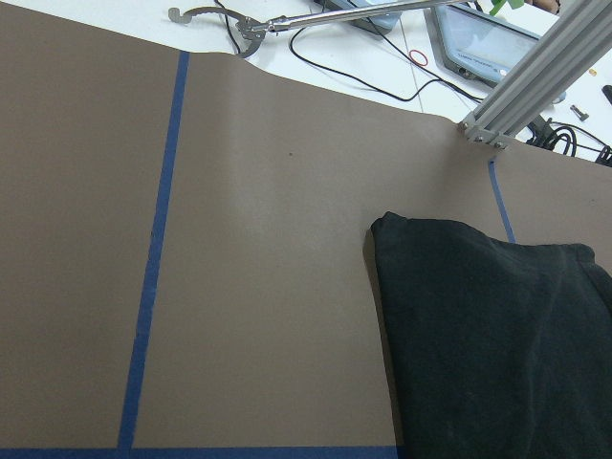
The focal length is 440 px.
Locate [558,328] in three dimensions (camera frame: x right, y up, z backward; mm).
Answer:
(272, -104, -478)

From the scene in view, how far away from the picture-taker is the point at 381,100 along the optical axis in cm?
75.0

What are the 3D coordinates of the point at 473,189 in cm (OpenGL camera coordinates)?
(20.6, 5.2, -54.7)

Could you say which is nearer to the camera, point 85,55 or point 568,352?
point 85,55

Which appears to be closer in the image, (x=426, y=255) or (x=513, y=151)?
(x=426, y=255)

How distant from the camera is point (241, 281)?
376 millimetres

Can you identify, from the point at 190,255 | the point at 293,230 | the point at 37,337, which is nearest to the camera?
the point at 37,337

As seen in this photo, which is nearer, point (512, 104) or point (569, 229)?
point (512, 104)

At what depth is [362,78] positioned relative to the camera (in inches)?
30.03

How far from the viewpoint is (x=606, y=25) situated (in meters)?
0.444

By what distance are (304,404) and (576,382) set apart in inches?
11.68

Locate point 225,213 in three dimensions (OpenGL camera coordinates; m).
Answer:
(-0.074, 0.017, -0.403)

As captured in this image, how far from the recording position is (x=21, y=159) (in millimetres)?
360

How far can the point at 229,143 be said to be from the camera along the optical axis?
0.445 m

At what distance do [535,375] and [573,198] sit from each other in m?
0.301

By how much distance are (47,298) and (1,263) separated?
42 millimetres

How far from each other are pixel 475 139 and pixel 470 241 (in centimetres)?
18.9

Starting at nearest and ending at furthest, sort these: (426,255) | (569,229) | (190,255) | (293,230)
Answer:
(190,255) → (293,230) → (426,255) → (569,229)

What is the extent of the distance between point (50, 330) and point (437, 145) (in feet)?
1.523

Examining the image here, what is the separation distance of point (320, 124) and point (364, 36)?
1.356 ft

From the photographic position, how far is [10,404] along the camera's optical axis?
27.8 cm

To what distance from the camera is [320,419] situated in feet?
1.125

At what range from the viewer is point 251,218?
41.1 centimetres
